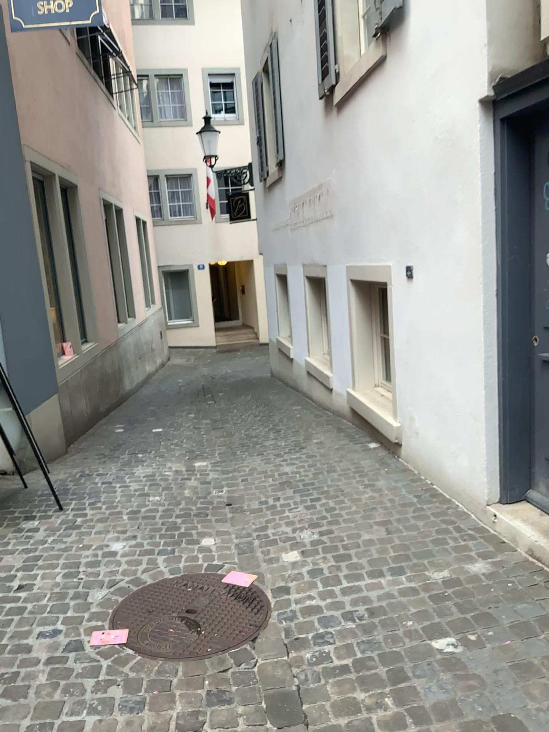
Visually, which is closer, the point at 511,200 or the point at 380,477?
the point at 511,200

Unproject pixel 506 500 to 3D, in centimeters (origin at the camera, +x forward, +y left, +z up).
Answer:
(324, -123, -75)

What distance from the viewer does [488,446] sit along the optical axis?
10.5 ft

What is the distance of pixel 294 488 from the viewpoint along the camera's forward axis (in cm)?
418

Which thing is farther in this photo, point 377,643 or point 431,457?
point 431,457

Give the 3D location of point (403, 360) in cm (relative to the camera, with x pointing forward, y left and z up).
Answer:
(433, -92, -2)

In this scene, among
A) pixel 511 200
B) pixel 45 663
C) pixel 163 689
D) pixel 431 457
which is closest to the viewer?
pixel 163 689

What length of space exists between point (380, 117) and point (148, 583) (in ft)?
11.1

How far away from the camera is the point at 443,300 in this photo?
355 centimetres

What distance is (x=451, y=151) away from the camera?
10.6 feet

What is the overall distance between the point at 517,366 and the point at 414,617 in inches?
53.6

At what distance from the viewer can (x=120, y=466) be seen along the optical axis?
4.93 metres

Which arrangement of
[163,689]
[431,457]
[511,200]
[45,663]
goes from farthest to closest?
1. [431,457]
2. [511,200]
3. [45,663]
4. [163,689]

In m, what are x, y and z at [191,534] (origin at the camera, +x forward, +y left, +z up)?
(3.54, 0.47, -1.02)

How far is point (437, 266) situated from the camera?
3.59m

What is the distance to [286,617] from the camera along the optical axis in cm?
264

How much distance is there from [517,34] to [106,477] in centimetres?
383

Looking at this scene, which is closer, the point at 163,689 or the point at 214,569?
the point at 163,689

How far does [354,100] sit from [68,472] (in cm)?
373

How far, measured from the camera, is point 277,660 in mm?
2357

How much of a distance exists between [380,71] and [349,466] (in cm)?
281

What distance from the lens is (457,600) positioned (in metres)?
2.61

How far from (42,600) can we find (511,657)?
2.02 m
